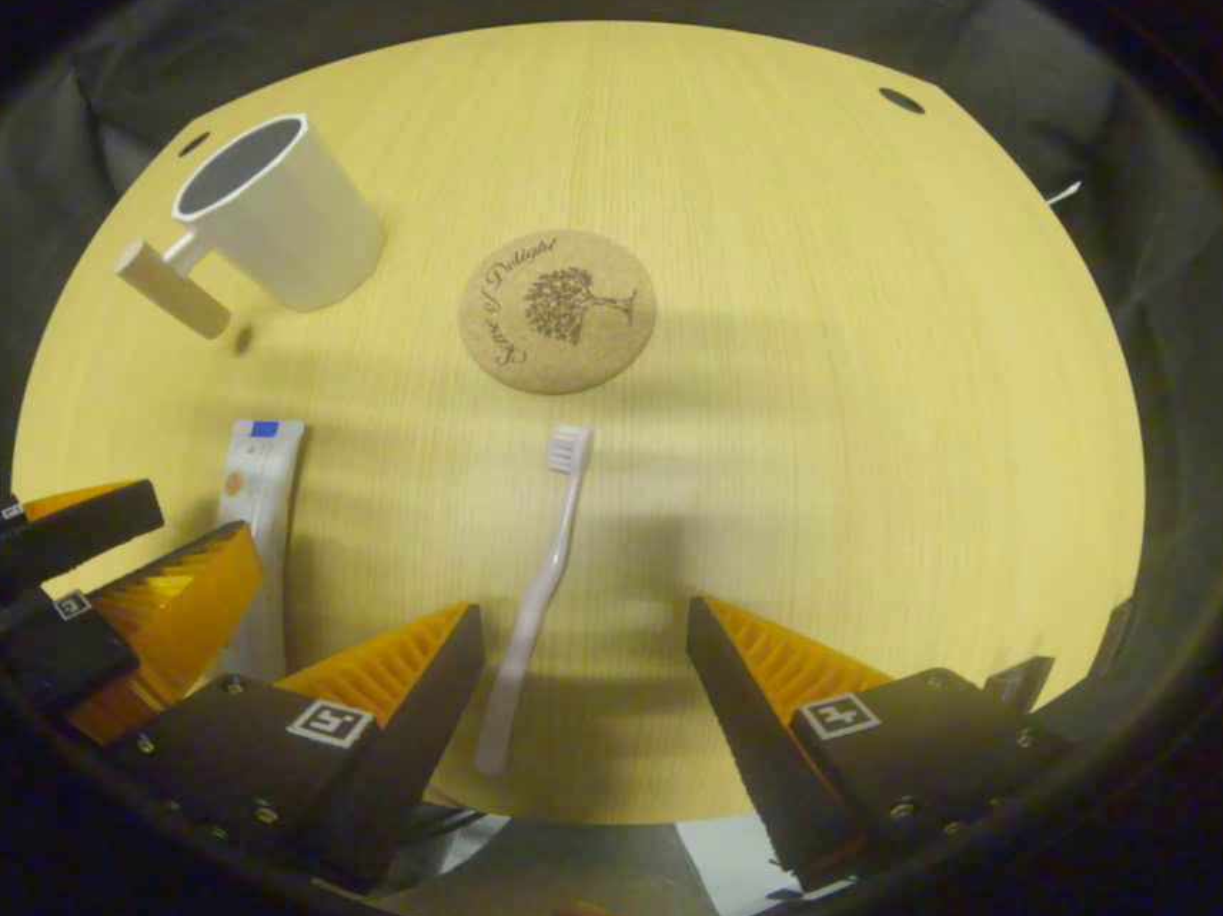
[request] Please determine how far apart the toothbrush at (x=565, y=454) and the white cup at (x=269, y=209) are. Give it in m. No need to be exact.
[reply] 0.18
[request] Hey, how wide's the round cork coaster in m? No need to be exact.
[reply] 0.09
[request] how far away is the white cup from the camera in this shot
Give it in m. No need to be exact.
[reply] 0.14
